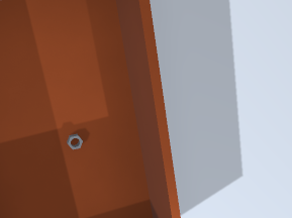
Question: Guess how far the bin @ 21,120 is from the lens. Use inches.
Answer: 11.7 in

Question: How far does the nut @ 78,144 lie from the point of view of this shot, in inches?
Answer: 12.3 in

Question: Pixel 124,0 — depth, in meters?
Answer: 0.282 m

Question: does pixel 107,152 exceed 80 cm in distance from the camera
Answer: nope

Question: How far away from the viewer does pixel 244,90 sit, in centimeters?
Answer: 35.3 cm

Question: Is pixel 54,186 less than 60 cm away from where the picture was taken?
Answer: yep

